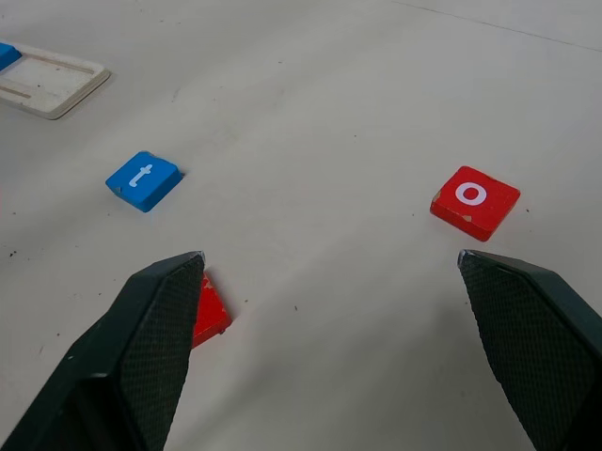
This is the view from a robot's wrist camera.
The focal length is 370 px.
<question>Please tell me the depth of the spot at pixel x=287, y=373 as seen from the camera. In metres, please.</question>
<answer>The camera is 0.137 m from the spot at pixel x=287, y=373.</answer>
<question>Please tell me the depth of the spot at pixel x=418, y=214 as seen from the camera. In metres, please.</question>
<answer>The camera is 0.168 m from the spot at pixel x=418, y=214.</answer>
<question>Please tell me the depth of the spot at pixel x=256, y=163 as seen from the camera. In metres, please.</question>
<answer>The camera is 0.204 m from the spot at pixel x=256, y=163.</answer>
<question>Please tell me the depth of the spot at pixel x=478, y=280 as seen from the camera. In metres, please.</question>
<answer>The camera is 0.093 m from the spot at pixel x=478, y=280.</answer>
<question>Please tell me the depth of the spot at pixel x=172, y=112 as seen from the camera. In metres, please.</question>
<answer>The camera is 0.241 m from the spot at pixel x=172, y=112.</answer>
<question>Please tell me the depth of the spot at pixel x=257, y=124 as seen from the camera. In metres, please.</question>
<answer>The camera is 0.222 m from the spot at pixel x=257, y=124.</answer>
